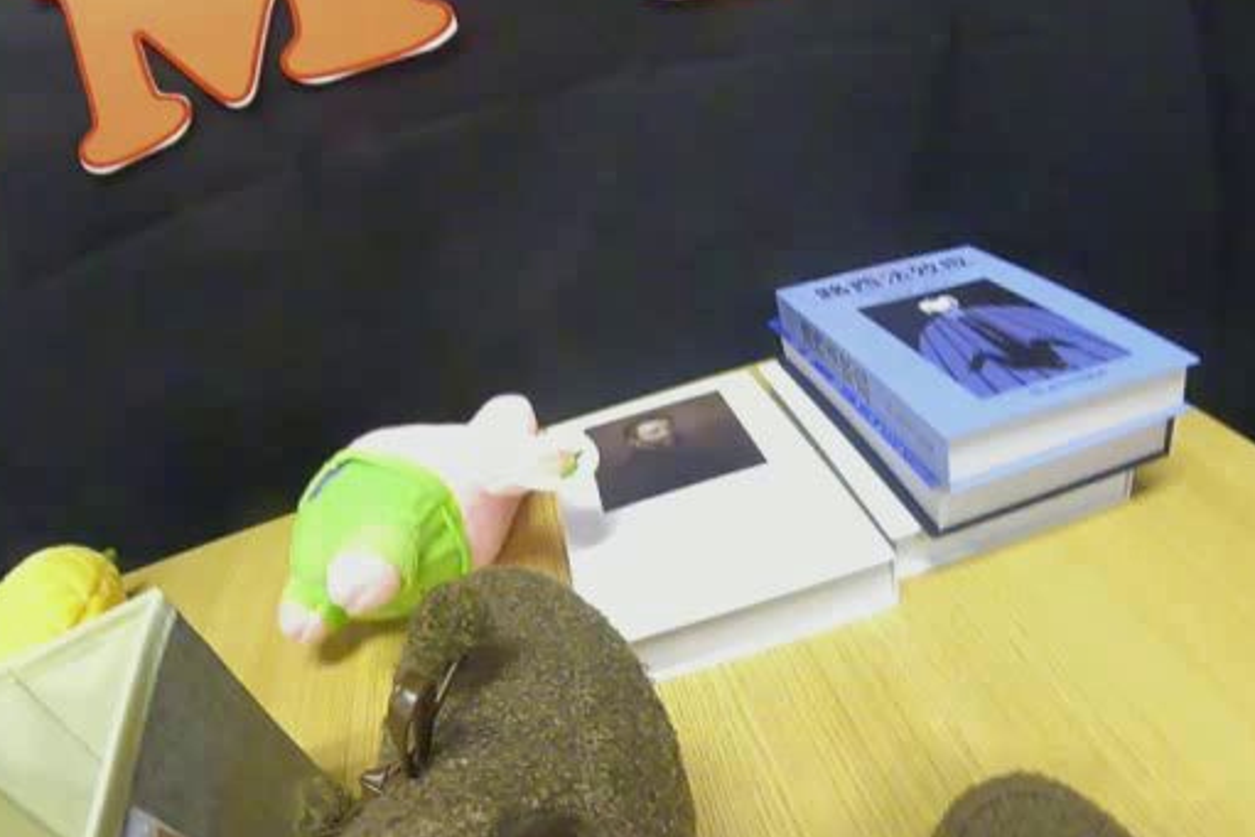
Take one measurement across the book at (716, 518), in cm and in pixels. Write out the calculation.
Physical span: about 16.0 cm
Edge pixels: (571, 564), (836, 481)
Span in pixels = sqrt((836 - 571)^2 + (564 - 481)^2) = 278 px
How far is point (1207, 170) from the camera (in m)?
0.652
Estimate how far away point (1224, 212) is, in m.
0.671
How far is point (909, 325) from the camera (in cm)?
45.5
